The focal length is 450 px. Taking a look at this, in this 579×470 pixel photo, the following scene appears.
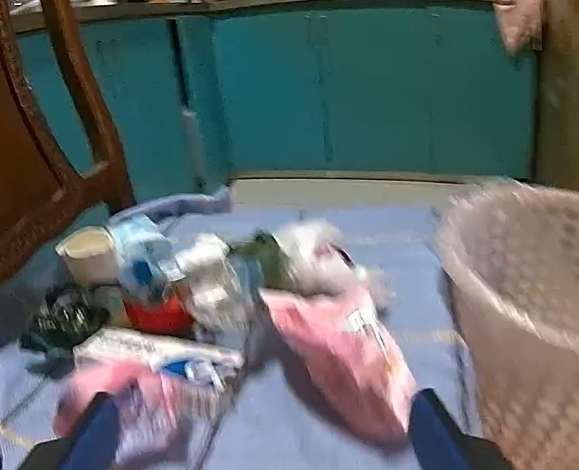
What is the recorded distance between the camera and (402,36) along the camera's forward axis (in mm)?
1556

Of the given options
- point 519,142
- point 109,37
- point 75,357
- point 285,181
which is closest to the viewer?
point 75,357

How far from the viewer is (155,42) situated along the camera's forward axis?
128.4cm

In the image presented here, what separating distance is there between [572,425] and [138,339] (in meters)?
0.354

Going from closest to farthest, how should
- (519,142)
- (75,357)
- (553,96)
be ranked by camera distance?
(75,357), (553,96), (519,142)

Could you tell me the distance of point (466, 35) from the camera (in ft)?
4.881

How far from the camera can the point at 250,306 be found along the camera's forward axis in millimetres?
303

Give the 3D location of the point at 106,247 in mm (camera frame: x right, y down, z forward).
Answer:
(-145, 8, 336)

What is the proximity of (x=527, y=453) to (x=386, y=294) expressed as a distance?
0.640ft

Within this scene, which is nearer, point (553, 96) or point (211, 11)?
point (553, 96)

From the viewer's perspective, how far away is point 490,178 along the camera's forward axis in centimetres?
172.6

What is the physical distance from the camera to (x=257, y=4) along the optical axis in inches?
63.31

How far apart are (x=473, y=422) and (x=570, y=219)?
30.3 centimetres

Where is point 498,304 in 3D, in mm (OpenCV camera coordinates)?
(141, 43, 276)

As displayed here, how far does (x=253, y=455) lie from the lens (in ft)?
0.800

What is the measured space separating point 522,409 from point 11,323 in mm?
480

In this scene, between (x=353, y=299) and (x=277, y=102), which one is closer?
(x=353, y=299)

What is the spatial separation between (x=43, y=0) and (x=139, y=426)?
521 millimetres

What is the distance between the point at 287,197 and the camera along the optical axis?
177.2 centimetres

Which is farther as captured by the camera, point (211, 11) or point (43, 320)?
point (211, 11)

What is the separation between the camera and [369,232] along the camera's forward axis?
0.489 metres

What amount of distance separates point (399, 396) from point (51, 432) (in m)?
0.243

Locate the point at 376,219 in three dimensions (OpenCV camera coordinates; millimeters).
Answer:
(102, -20, 519)
